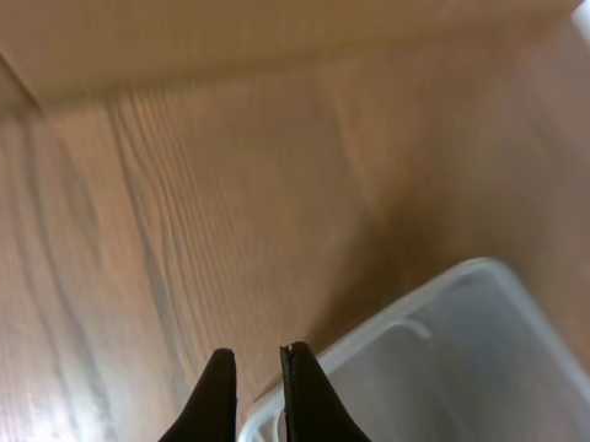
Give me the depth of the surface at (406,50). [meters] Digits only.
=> 0.422
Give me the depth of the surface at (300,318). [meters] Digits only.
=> 0.315
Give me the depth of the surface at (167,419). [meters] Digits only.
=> 0.275
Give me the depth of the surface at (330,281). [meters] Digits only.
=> 0.329
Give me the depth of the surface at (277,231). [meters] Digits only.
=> 0.333
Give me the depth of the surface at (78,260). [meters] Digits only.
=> 0.294
